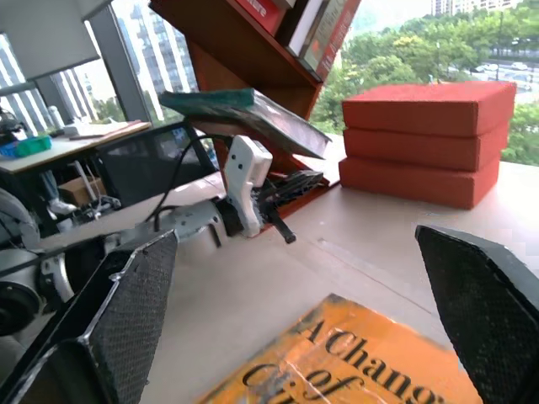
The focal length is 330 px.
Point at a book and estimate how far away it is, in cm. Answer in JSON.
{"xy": [245, 110], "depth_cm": 39.3}
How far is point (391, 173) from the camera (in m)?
0.512
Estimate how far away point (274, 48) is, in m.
0.478
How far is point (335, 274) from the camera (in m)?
0.393
